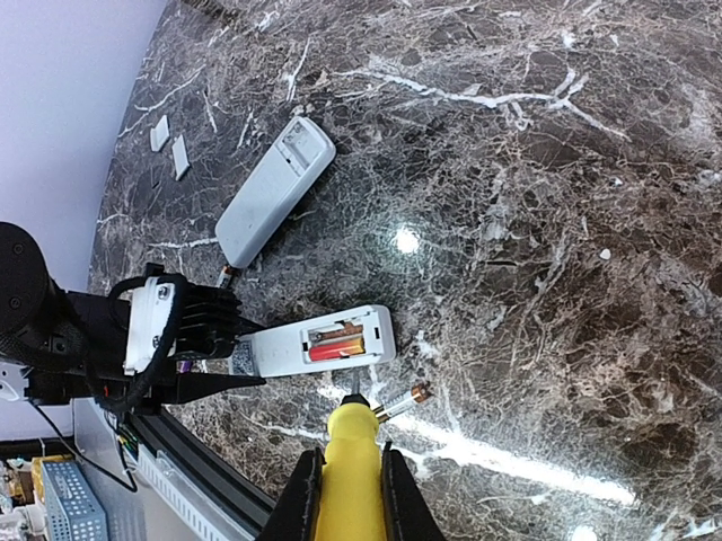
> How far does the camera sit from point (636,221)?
The camera is 16.3 centimetres from point (636,221).
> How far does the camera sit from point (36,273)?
The camera is 14.0 centimetres from point (36,273).
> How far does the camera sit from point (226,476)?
The camera is 32.1 centimetres from point (226,476).
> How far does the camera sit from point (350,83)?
The camera is 28.4 centimetres from point (350,83).
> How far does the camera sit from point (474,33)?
The camera is 22.5 centimetres from point (474,33).
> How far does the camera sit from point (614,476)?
The camera is 15.2 centimetres from point (614,476).
